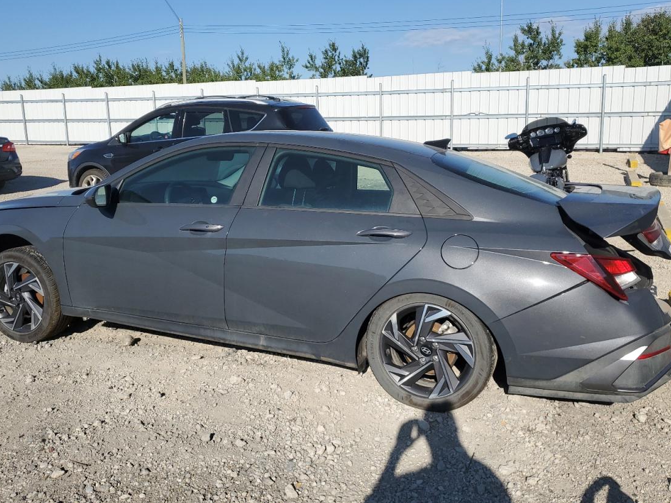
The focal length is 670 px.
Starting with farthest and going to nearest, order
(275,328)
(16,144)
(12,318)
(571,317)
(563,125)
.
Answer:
(16,144) → (563,125) → (12,318) → (275,328) → (571,317)

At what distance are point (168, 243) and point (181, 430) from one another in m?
1.24

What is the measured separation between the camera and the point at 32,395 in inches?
161

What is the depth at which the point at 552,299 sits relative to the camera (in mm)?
3391

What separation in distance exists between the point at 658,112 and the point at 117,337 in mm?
19918

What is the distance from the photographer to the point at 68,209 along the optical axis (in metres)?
4.75

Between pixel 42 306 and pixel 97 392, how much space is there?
1.11 metres

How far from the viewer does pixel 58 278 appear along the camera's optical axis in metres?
4.71

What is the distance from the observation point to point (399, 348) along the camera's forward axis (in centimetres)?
378

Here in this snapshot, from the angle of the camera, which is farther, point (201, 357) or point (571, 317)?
point (201, 357)

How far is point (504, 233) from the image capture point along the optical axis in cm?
359

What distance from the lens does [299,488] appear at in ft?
10.2

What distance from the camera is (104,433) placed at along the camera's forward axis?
3614 millimetres

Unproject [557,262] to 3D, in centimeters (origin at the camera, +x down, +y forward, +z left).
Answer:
(6, 342, -113)

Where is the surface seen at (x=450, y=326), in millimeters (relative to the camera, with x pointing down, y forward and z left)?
(416, 3709, -641)

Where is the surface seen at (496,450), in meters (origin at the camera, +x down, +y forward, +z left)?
(1.03, 3.44, -0.83)

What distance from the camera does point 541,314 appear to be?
342 centimetres

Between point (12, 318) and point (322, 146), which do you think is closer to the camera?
point (322, 146)

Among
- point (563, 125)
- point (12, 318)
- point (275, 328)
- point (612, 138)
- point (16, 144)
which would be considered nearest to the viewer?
point (275, 328)

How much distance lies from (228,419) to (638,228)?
2.41 metres

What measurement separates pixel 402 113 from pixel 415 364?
2038 cm

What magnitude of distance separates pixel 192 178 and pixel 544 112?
19.5 metres

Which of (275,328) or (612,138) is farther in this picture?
(612,138)
